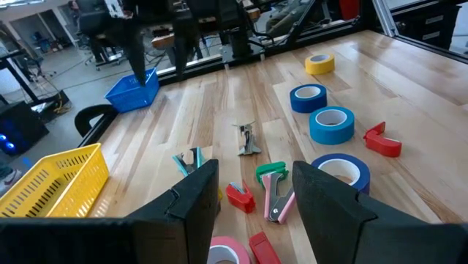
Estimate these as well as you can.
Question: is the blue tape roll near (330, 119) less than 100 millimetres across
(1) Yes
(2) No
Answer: (1)

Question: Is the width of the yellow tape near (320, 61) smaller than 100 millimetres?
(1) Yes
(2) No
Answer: (1)

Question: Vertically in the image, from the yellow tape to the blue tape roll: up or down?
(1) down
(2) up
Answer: (1)

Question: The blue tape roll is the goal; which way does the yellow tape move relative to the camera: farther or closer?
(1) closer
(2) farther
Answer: (1)

